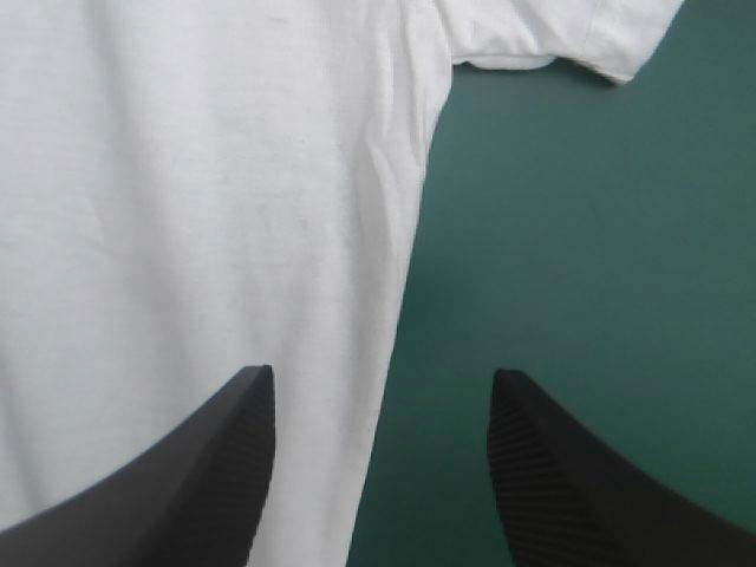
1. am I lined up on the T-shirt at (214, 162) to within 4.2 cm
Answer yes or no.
no
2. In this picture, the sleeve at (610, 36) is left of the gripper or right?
right
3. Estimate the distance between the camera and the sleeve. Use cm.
19.8 cm
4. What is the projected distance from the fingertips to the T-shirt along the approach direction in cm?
8.2 cm
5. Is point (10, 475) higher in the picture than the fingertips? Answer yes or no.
no
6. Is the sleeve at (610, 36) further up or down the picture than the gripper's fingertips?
up
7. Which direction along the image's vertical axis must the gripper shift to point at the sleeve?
up
